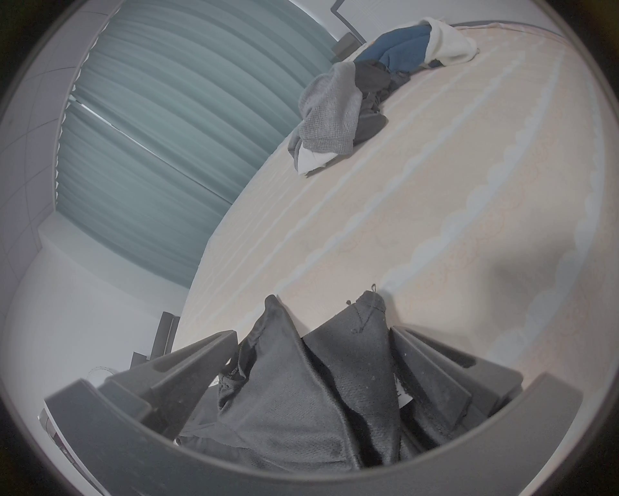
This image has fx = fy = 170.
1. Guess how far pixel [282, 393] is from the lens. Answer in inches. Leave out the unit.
4.2
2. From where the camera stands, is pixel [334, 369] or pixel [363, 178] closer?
pixel [334, 369]
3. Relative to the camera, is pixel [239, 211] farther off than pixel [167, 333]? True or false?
false
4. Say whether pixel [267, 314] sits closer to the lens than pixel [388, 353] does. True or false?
false
